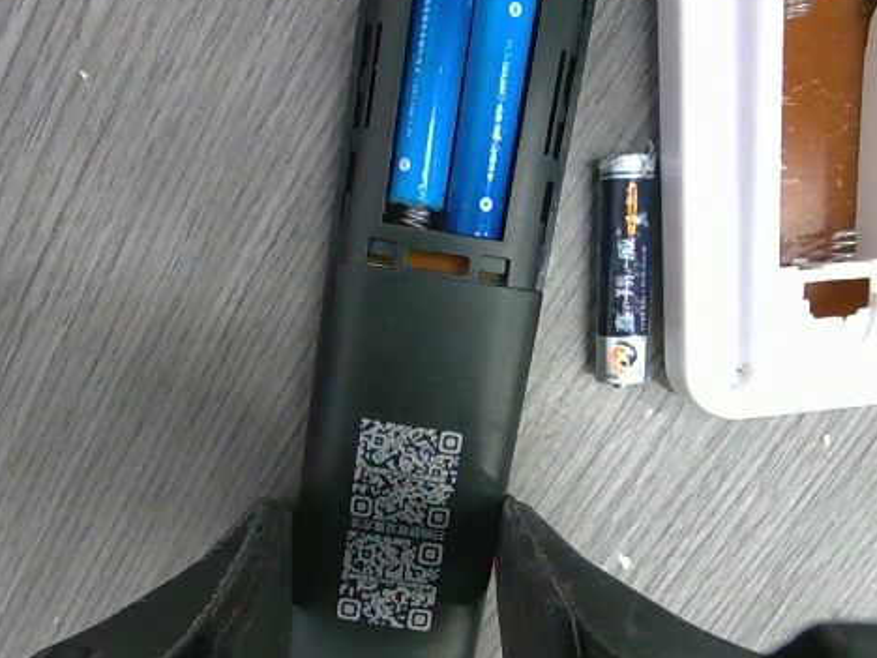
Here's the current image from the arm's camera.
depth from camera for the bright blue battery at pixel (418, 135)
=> roughly 4.8 inches
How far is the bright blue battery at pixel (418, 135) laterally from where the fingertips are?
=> 0.2 inches right
